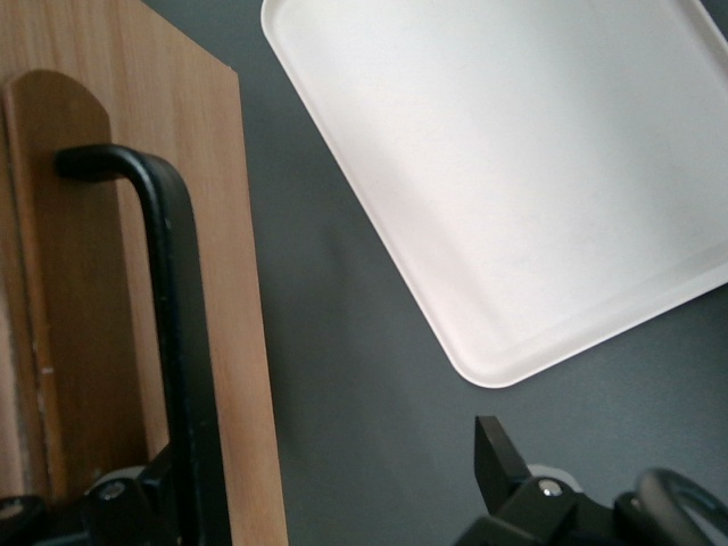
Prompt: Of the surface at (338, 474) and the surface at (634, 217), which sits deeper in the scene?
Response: surface at (338, 474)

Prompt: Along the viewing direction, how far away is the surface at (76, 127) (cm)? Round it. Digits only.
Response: 13

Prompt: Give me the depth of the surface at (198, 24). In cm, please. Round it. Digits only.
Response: 39

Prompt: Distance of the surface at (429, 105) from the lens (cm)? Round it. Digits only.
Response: 35

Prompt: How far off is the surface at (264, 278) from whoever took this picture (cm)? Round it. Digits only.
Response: 40

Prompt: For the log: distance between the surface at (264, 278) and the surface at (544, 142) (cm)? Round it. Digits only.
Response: 26

